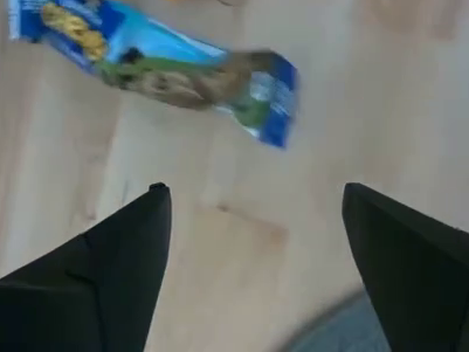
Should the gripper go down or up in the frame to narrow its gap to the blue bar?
up
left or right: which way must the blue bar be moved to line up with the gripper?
right
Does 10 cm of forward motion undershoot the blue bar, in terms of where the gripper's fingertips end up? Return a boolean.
false
